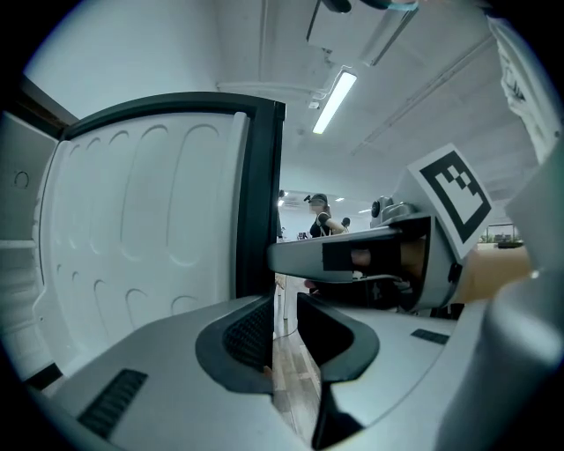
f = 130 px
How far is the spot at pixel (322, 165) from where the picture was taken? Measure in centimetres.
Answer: About 302.2 cm from the camera.
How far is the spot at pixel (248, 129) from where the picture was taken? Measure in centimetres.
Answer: About 11.6 cm from the camera.
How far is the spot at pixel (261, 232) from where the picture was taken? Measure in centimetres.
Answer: About 12.0 cm from the camera.
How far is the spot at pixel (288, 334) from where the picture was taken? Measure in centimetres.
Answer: About 148.6 cm from the camera.
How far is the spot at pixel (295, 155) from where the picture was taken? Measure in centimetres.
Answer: About 288.7 cm from the camera.
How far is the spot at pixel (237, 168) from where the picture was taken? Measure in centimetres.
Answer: About 11.3 cm from the camera.
